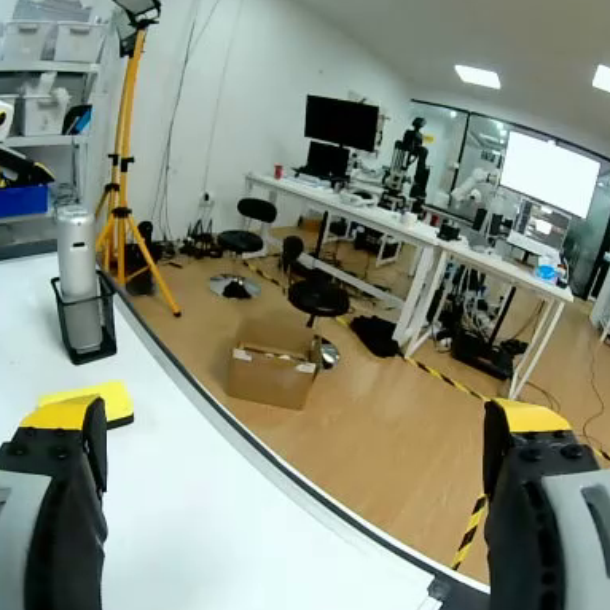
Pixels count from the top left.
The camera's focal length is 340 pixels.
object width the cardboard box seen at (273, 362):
0.350 m.
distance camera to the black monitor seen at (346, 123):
2.326 m.
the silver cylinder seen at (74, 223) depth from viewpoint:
0.333 m.
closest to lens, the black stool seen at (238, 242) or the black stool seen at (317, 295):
The black stool seen at (317, 295).
